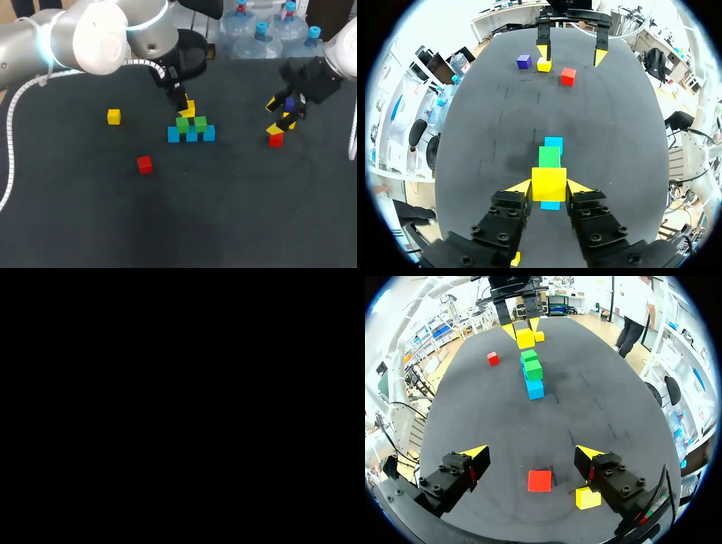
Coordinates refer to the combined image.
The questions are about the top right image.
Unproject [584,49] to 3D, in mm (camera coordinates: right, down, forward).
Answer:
(125, -304, 316)

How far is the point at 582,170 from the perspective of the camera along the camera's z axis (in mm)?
210

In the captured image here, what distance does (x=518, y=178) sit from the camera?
210 millimetres

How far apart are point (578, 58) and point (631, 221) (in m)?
0.471

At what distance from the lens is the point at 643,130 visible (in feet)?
0.740

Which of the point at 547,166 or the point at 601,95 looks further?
the point at 601,95

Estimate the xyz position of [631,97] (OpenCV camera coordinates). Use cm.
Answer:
(23.1, -10.7, 25.4)

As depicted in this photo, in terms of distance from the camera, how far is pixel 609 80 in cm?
27.2

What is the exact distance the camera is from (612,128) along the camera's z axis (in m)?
0.231

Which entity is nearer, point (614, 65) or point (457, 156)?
point (457, 156)

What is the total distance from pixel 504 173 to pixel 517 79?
23.9 cm

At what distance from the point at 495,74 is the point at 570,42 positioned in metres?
0.303

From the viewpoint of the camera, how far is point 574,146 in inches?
8.81

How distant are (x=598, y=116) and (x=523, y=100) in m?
0.173

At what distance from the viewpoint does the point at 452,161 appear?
0.223 meters

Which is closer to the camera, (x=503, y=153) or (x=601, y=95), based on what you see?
(x=503, y=153)

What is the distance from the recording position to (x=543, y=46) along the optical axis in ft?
0.553
